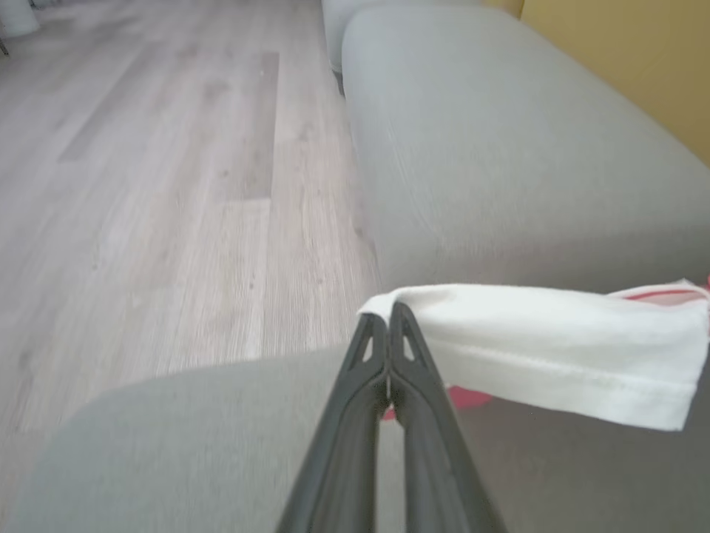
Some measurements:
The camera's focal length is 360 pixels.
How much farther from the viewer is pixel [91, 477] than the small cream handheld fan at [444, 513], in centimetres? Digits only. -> No small cream handheld fan in view.
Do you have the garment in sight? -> Yes.
